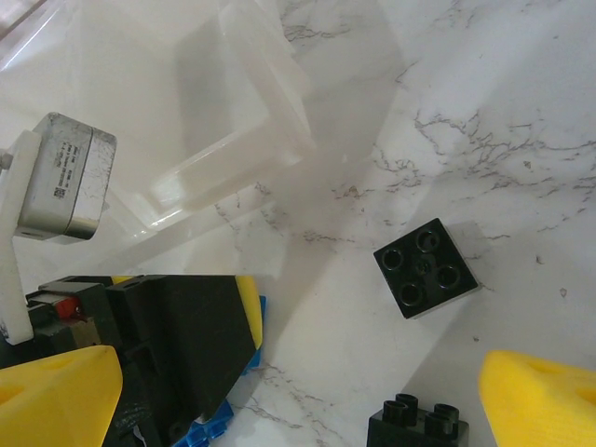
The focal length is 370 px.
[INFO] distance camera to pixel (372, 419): 13.7 centimeters
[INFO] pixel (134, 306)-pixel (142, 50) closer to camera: pixel (134, 306)
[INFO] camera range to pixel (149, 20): 28.0 centimeters
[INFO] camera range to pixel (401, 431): 13.1 centimeters
